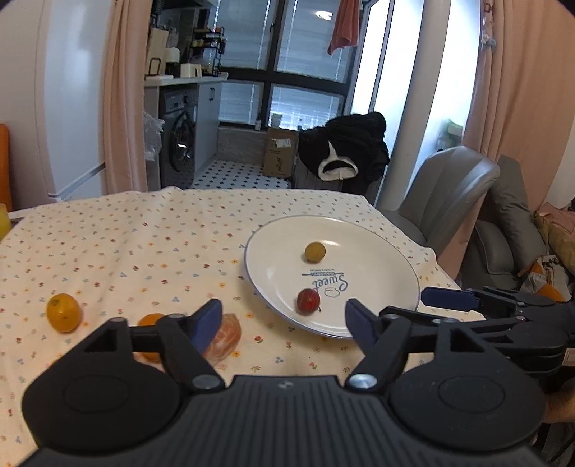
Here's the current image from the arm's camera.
The small yellow-orange citrus seen at (62, 312) appears at a camera distance of 18 cm.
Between the point at (504, 224) and the small red fruit seen at (308, 301), the one lying at greater depth is the point at (504, 224).
Weighing the grey chair seen at (449, 194) against the white plate seen at (373, 252) for camera distance, the nearer is the white plate.
The direct distance between the white plate seen at (373, 252) and the yellow-brown round fruit seen at (314, 252) works out to 9 cm.
The yellow-brown round fruit seen at (314, 252) sits 33 cm from the camera.
Looking at the point at (357, 108) and the point at (256, 252), what sits nearer the lens is the point at (256, 252).
Of the point at (443, 184) and the point at (275, 259), the one nearer the lens is the point at (275, 259).
Measured from the camera, the point at (249, 290) is 29 cm away.
